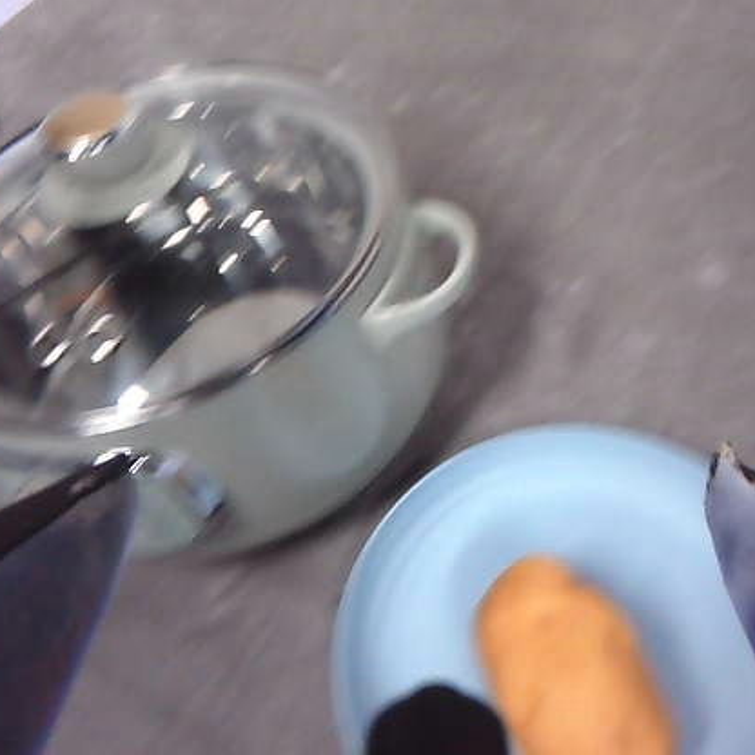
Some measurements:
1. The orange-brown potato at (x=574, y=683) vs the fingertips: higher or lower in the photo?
The orange-brown potato at (x=574, y=683) is lower in the photo.
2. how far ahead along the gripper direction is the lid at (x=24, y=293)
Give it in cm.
About 29.5 centimetres along the axis.
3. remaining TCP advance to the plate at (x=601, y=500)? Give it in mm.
Approximately 219 millimetres.
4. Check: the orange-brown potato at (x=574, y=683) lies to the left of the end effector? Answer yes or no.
no
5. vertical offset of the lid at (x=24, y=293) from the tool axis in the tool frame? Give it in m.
The gripper should go 0.073 metres down.
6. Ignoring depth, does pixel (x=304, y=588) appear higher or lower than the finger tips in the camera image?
In the camera image, pixel (x=304, y=588) appears lower than the finger tips.
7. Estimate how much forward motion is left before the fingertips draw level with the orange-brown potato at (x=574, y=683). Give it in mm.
111 millimetres or so.
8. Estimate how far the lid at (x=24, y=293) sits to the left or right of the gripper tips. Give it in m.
0.211 metres to the left or so.
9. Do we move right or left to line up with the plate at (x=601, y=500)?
The plate at (x=601, y=500)? right.
